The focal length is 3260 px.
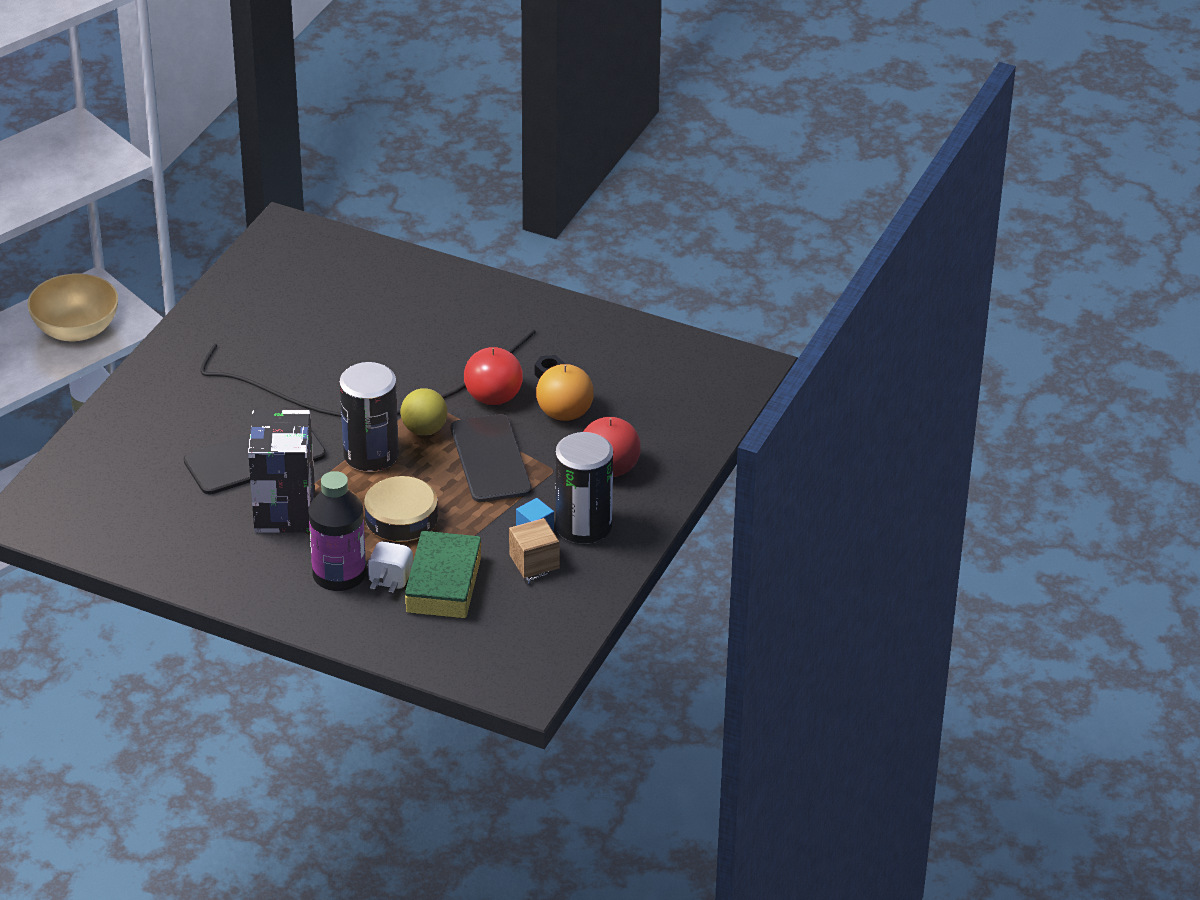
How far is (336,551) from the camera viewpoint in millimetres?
3686

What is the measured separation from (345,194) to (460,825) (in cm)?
155.6

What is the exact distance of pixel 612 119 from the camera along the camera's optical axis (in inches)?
229.38

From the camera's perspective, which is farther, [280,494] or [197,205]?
[197,205]

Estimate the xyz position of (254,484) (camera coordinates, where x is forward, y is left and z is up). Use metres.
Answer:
(3.751, 0.398, -0.040)

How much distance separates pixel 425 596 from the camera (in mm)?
3677

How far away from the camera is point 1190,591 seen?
506.5 cm

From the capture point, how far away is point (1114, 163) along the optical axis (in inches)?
233.76

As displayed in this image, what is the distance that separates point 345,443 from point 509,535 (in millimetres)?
254

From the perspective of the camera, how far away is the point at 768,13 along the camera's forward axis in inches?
248.30

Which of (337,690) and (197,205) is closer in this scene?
(337,690)

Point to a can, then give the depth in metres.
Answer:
(584, 488), 3.731 metres

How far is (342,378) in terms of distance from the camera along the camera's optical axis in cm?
382.7

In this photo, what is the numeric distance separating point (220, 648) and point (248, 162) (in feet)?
3.011

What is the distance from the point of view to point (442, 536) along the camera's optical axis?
3.751 m

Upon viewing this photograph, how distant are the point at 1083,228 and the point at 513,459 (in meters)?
2.161

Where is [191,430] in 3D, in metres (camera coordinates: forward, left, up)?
(3.941, 0.494, 0.024)

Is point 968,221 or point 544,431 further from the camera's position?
point 544,431

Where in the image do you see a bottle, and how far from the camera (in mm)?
(337, 535), 3670 mm
